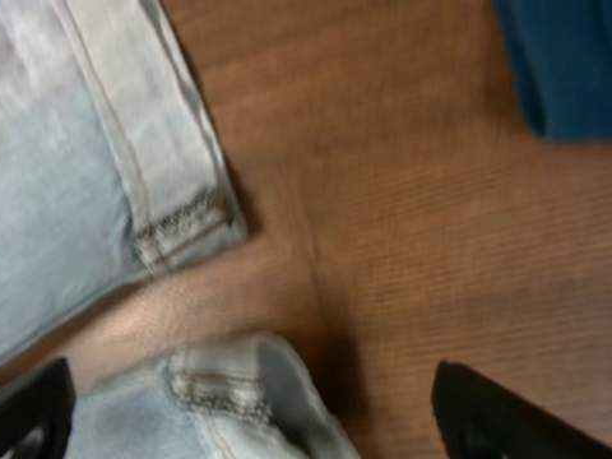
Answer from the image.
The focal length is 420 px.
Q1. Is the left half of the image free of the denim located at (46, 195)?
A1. no

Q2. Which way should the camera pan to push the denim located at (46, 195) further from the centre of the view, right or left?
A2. right

